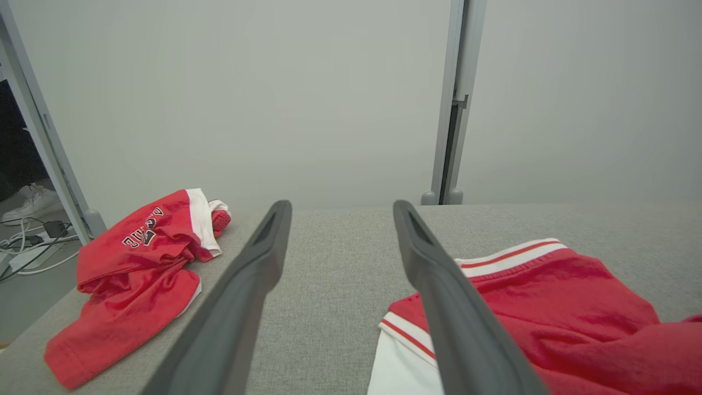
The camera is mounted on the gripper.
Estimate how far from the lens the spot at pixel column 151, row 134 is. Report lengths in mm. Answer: That's 661 millimetres.
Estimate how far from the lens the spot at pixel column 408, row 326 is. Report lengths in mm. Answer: That's 224 millimetres.
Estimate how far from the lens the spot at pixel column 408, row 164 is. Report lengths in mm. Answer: That's 729 millimetres.
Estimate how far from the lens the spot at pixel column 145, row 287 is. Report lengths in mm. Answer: That's 247 millimetres.
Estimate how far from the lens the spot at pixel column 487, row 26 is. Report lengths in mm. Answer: That's 604 millimetres.
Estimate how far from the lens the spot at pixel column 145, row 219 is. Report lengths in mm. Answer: That's 326 millimetres.
